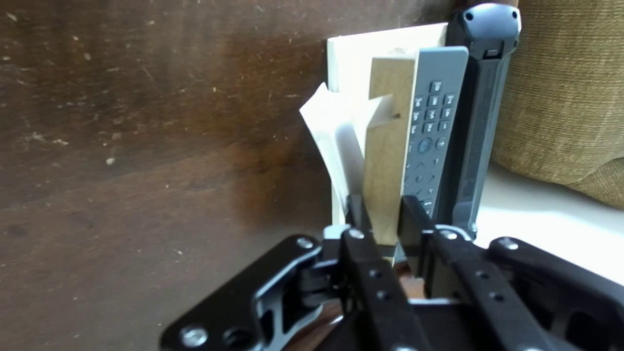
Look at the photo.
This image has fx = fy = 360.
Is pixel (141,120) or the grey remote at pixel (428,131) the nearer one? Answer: Pixel (141,120)
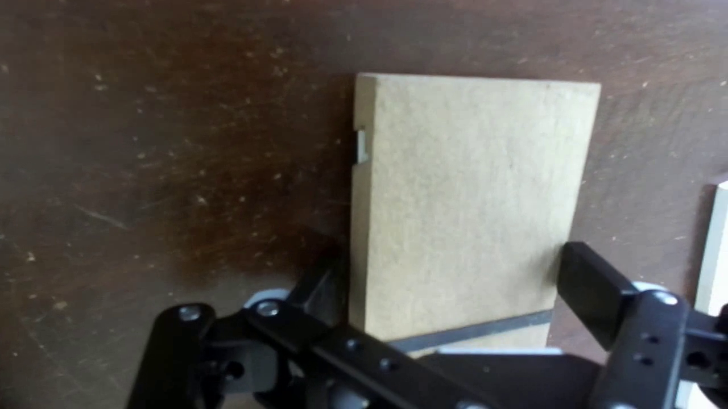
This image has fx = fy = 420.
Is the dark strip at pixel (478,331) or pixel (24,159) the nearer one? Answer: Pixel (24,159)
